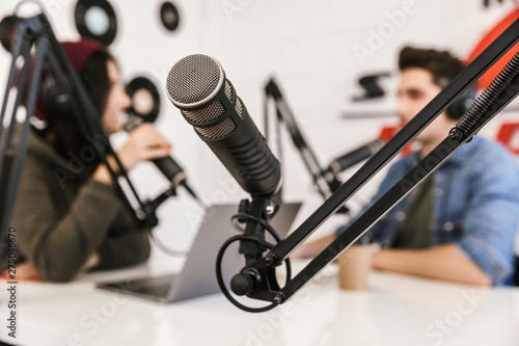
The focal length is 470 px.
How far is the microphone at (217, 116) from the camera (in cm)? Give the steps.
Edge pixels: (183, 57), (266, 196)
Actual size parallel to the image plane ≈ 15.2 cm
Apparent size = sqrt((266 - 183)^2 + (196 - 57)^2) = 162 px
Depth = focal length * actual size / apparent size = 470 * 15.2 / 162 = 44.1 cm
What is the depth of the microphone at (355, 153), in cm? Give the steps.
Edge pixels: (326, 171), (383, 142)
Actual size parallel to the image plane ≈ 13.6 cm
Apparent size = sqrt((383 - 326)^2 + (171 - 142)^2) = 64 px
Depth = focal length * actual size / apparent size = 470 * 13.6 / 64 = 99.9 cm
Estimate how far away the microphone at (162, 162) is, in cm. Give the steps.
Edge pixels: (126, 114), (199, 200)
Actual size parallel to the image plane ≈ 24.4 cm
Apparent size = sqrt((199 - 126)^2 + (200 - 114)^2) = 113 px
Depth = focal length * actual size / apparent size = 470 * 24.4 / 113 = 101.5 cm
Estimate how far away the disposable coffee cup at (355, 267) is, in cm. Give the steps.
Edge pixels: (355, 245), (355, 290)
Actual size parallel to the image plane ≈ 9.6 cm
Apparent size = 290 - 245 = 45 px
Depth = focal length * actual size / apparent size = 470 * 9.6 / 45 = 100.3 cm
